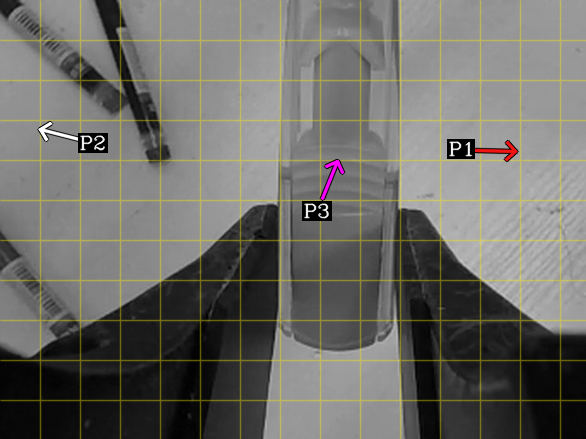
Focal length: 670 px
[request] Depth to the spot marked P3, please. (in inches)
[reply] It's 5.2 in away.
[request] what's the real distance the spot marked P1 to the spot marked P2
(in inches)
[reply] 8.0 in or so.
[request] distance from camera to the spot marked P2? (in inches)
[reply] The depth is 11.4 in.
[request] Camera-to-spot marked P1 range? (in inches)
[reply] Somewhere near 11.3 in.
